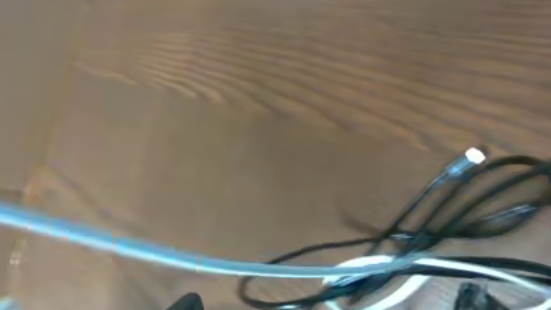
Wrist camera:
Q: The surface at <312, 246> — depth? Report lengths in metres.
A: 0.37
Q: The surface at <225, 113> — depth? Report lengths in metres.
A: 0.49
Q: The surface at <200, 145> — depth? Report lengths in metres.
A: 0.51
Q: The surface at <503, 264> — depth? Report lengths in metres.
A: 0.26
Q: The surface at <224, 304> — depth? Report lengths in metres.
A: 0.43
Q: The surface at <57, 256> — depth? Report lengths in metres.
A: 0.74
